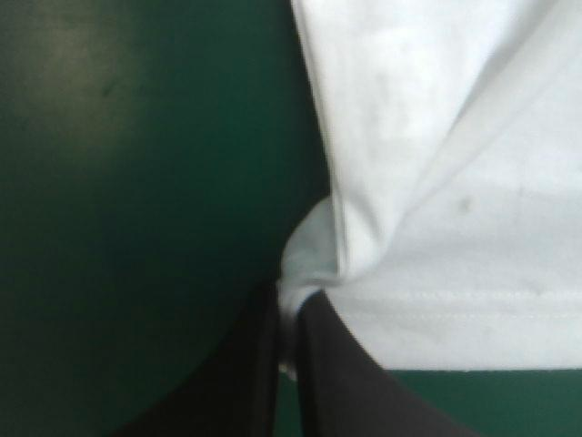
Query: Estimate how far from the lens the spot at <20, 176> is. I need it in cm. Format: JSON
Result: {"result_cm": 10.5}
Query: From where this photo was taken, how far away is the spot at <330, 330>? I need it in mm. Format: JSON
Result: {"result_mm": 90}
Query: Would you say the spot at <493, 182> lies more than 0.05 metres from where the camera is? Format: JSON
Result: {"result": true}
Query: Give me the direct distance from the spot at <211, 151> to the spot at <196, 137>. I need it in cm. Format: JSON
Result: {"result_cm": 0.5}
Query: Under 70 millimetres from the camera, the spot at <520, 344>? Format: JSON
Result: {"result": false}
